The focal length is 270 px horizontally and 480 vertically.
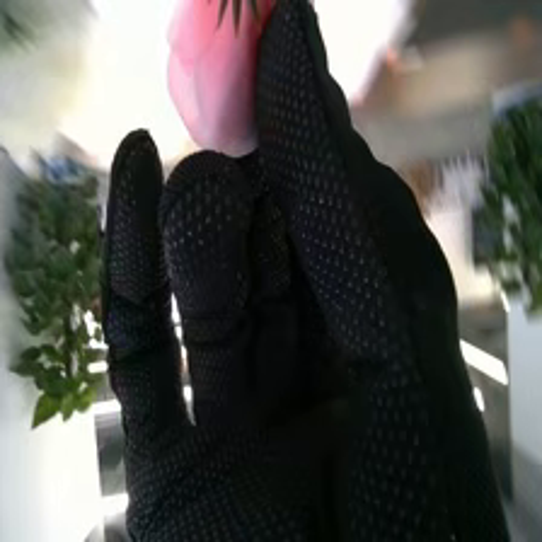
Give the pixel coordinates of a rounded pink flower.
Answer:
[211,83]

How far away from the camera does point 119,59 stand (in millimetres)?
174

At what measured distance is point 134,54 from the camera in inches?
6.85

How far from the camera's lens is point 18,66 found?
5.33 inches
